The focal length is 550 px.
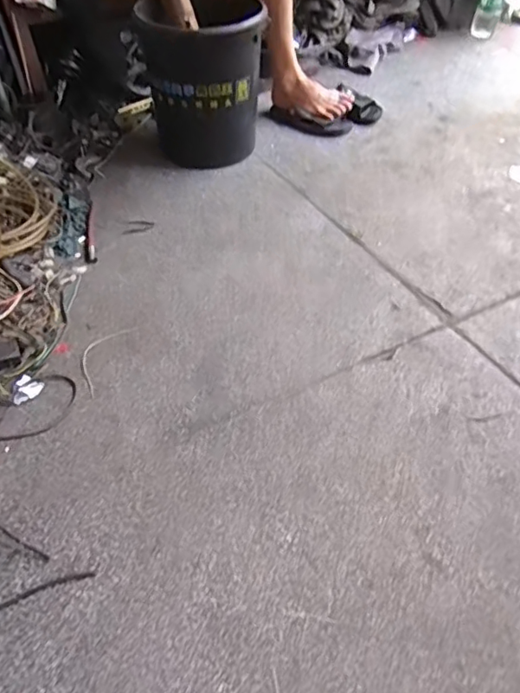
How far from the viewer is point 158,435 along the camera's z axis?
0.91 metres

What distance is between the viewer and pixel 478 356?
1.05 m

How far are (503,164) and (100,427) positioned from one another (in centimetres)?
131.6

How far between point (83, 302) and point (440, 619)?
34.01 inches

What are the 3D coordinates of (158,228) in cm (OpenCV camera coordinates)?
(-24.6, -28.5, 132.3)

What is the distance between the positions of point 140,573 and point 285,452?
0.939 ft

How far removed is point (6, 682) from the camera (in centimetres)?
67.2

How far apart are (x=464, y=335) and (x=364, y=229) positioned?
0.37m

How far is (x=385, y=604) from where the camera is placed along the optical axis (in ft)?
2.43

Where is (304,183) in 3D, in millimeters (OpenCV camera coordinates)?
(119, -432, 1459)

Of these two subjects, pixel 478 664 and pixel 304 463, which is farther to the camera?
pixel 304 463

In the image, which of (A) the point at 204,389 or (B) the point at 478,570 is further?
(A) the point at 204,389

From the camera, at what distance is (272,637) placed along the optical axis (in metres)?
0.71

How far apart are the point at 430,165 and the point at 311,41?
859 millimetres

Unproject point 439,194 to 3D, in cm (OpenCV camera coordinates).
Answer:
(46.7, -39.6, 143.3)

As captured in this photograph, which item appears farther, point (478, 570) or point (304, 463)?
point (304, 463)

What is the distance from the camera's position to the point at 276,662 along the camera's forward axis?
69.1 cm

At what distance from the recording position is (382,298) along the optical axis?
115.8 centimetres

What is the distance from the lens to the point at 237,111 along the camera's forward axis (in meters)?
1.42

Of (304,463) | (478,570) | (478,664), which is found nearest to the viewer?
(478,664)

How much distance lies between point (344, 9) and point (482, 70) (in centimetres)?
56.6

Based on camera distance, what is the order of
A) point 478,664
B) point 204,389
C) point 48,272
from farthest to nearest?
point 48,272, point 204,389, point 478,664

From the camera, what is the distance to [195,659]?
690 millimetres
